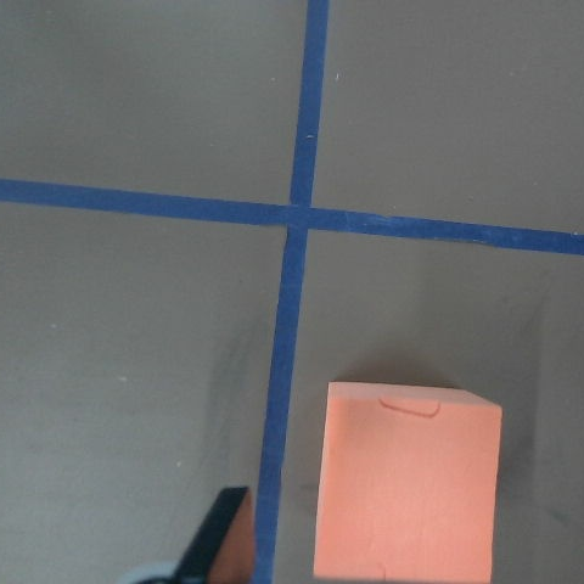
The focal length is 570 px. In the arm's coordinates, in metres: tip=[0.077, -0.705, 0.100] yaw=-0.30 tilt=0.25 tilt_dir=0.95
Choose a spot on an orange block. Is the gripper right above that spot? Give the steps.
Orange block: pixel (409, 453)
Going straight down, the gripper lands at: (408, 477)
Offset right in the picture ≈ 0.000 m
Offset up in the picture ≈ 0.008 m
Picture right, in the arm's axes = (cos(yaw), sin(yaw)) = (cos(-0.30), sin(-0.30)) = (0.955, -0.296)
Picture up, in the arm's axes = (-sin(yaw), cos(yaw)) = (0.296, 0.955)
Move = offset right * picture right + offset up * picture up = 0.000 * (0.955, -0.296) + 0.008 * (0.296, 0.955) = (0.002, 0.008) m
Target = tip + move = (0.077, -0.705) + (0.002, 0.008) = (0.079, -0.697) m
Distance to move = sqrt(0.002^2 + 0.008^2) = 0.008 m
Lined up (within 0.02 m)? 0.008 < 0.02, so yes
